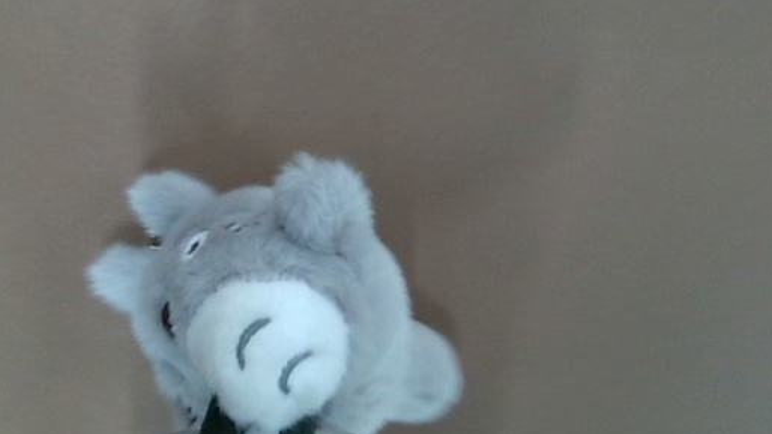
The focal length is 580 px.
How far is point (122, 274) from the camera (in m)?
0.18
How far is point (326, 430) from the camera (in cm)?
12.9
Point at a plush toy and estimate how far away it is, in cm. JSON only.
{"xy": [266, 299], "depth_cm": 13.5}
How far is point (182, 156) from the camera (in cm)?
18.6
